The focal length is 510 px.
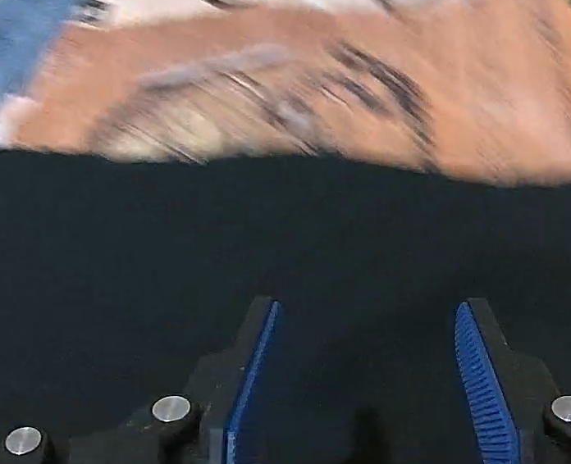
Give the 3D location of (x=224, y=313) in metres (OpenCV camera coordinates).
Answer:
(-0.029, 0.037, 0.229)

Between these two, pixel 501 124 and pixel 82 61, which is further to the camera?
pixel 82 61

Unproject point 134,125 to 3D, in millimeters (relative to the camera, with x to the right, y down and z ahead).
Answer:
(-113, -76, 354)

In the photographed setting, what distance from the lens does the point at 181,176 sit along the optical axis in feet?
0.92

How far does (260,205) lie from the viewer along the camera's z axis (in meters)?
0.26

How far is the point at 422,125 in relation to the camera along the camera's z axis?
29.9 centimetres

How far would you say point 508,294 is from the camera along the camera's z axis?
217 mm

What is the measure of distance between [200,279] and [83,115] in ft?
0.69

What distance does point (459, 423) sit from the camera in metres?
0.19

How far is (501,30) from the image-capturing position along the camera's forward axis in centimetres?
31.2

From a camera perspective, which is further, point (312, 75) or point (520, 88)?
point (312, 75)

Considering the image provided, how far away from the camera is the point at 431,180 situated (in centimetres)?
25.7

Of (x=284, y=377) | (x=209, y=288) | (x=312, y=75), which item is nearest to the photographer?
(x=284, y=377)

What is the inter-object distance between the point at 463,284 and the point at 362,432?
0.08 meters

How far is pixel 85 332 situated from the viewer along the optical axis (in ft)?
0.77

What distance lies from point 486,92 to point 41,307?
295 millimetres

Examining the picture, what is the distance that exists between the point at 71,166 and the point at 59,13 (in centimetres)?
34.1

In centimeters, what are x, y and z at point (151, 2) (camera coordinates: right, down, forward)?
(-12.7, -20.1, 40.9)

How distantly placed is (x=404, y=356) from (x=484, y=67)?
0.21m

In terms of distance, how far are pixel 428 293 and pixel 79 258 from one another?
0.18m

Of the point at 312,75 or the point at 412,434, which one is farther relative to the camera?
the point at 312,75

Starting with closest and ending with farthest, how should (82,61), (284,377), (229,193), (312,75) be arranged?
(284,377) < (229,193) < (312,75) < (82,61)

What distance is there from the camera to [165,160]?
0.29 m
